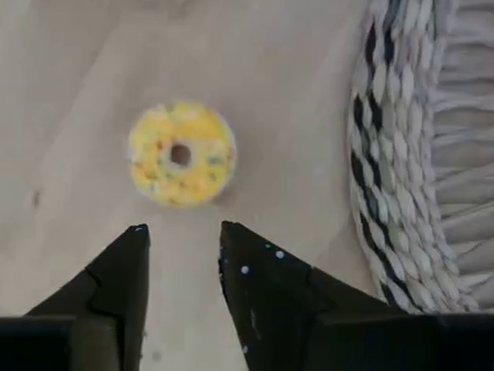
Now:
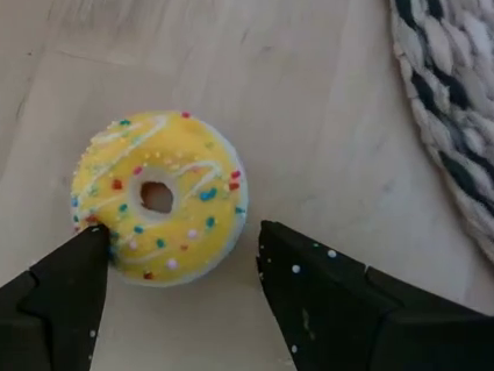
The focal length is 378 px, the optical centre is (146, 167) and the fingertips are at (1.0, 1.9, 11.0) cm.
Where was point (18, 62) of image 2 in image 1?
[101, 21]
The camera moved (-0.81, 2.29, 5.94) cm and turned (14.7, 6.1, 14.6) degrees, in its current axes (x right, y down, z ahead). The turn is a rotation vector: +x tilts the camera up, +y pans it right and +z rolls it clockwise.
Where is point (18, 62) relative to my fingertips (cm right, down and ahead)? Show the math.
Match in image 1: (101, 21)
Lens distortion: small
Corrected for the turn = (101, 21) rotated by (-14.7, -6.1, -14.6) degrees = (41, 142)
Parallax in y = 142 - 62 = 80 px
Pixels from centre = 142 - 167 = -25 px
Depth = (focal length * move down - pixels from centre * move ahead) / parallax = (378 * 2.29 - (-25) * 5.94) / 80 = (865.62 - (-148.5)) / 80 = 1014.12 / 80 = 12.7 cm
Right of the camera = (x - centre x) * depth / focal length = (18 - 146) * 12.7 / 378 = -4.3 cm
Down from the camera = (y - centre y) * depth / focal length = (62 - 167) * 12.7 / 378 = -3.5 cm
From the fingertips = (right, down, depth) - fingertips = (-4.3, -3.5, 12.7) - (1.0, 1.9, 11.0) = (-5.3, -5.4, 1.7) cm
Between the fingers? no
